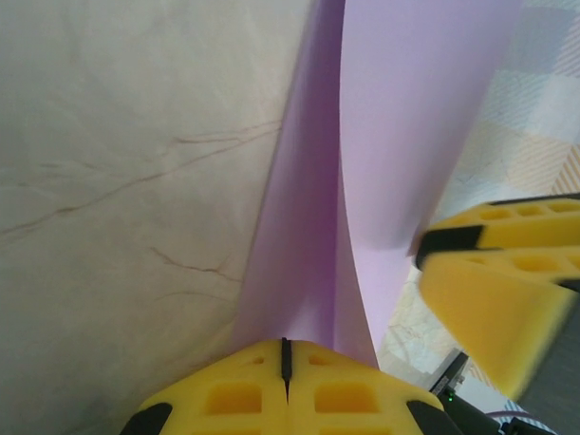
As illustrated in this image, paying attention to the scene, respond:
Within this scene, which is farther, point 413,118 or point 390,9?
point 413,118

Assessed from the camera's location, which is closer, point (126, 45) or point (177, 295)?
point (126, 45)

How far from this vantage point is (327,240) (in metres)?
0.097

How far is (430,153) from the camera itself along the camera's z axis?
127 millimetres

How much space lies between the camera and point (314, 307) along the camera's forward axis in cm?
10.6

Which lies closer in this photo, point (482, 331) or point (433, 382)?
point (482, 331)

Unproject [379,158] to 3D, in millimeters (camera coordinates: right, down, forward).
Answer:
(24, -16, 101)

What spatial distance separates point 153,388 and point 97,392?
1.2 cm

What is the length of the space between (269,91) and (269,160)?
0.041ft

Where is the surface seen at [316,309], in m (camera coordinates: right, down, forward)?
(0.008, 0.026, 0.107)

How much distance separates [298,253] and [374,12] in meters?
0.054

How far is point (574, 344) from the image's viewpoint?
89 mm

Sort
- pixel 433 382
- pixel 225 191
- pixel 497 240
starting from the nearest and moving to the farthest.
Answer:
pixel 225 191
pixel 497 240
pixel 433 382

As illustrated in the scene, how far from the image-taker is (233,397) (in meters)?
0.072

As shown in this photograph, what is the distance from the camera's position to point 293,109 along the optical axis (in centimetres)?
6.9

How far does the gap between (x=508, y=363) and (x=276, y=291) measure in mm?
64

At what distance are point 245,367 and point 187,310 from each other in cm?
1.8

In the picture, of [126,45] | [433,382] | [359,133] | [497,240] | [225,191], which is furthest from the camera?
[433,382]

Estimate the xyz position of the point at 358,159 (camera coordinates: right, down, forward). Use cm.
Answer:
(1.7, -1.4, 9.3)

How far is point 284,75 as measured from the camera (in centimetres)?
6.4

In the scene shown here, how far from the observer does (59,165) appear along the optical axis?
43mm

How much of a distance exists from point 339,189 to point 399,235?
53 millimetres

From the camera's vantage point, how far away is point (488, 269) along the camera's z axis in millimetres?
101
